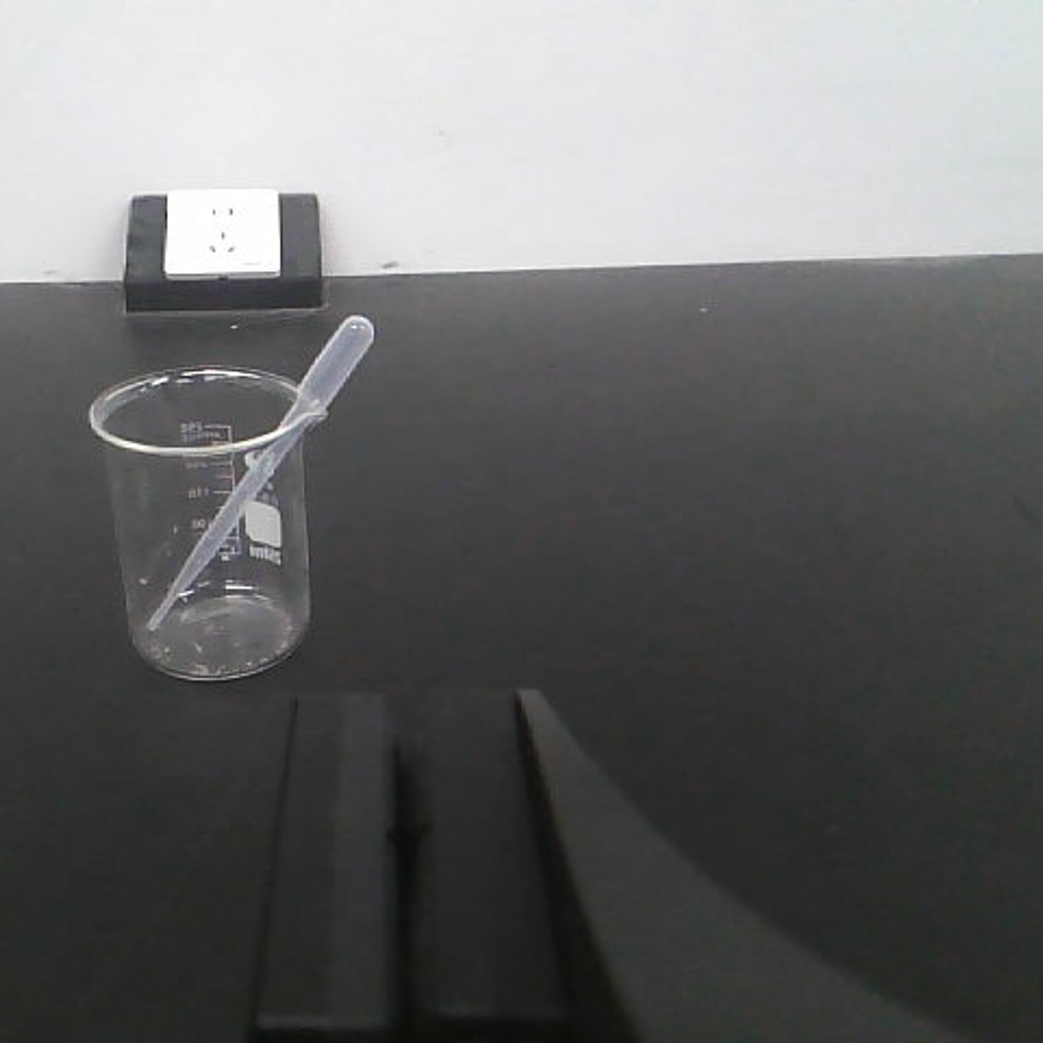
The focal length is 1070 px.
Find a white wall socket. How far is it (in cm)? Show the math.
Position in the image: (222, 229)
Edge pixels: (168, 233), (279, 233)
Apparent size = 279 - 168 = 111 px
True size ~ 8.5 cm
Distance from the camera = focal length * true size / apparent size = 1070 * 8.5 / 111 = 81.9 cm
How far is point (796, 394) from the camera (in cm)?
64.7
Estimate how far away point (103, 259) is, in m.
0.88
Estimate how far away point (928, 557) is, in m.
0.47
